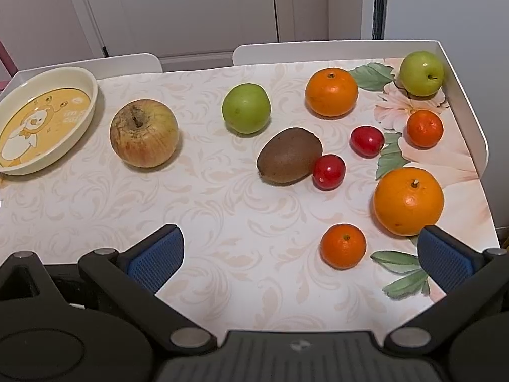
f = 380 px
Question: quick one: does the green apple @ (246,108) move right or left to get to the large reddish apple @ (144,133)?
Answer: Left

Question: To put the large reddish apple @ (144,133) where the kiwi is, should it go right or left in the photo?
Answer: Right

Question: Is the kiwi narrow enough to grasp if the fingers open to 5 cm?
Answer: No

